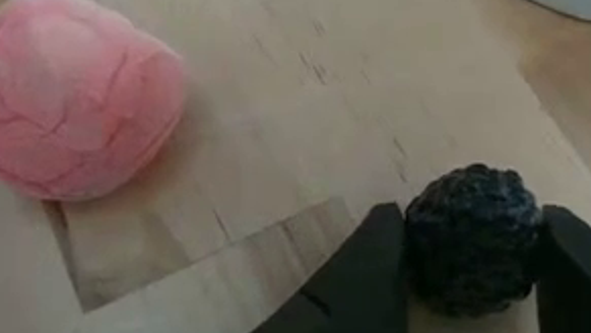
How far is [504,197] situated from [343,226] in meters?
0.031

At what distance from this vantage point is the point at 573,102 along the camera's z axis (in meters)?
0.124

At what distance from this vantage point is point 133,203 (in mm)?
117

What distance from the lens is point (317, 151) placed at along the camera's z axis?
4.73 inches

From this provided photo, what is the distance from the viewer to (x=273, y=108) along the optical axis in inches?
4.86

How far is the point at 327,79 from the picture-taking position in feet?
0.413

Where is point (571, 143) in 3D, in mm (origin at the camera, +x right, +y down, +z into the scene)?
(53, -4, 120)

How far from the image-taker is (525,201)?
0.310 ft

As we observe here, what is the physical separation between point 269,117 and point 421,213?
38 mm

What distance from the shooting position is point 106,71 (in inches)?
3.96

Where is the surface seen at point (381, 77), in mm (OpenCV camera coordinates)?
(17, -17, 126)

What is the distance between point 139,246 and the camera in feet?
0.374

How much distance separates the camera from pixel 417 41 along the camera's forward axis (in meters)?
0.129

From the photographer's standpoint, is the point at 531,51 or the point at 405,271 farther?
the point at 531,51

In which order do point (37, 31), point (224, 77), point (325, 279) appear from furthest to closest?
point (224, 77) → point (37, 31) → point (325, 279)

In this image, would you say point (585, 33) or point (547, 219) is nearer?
point (547, 219)

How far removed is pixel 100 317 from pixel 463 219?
5.8 centimetres

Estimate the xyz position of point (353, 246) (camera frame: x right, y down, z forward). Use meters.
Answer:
(0.008, 0.011, 0.090)

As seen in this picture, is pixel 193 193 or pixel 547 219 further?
pixel 193 193

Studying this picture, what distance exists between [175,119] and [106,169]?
0.045ft

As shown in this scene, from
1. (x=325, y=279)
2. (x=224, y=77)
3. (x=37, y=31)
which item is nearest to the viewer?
(x=325, y=279)

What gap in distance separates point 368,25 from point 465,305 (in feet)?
0.197
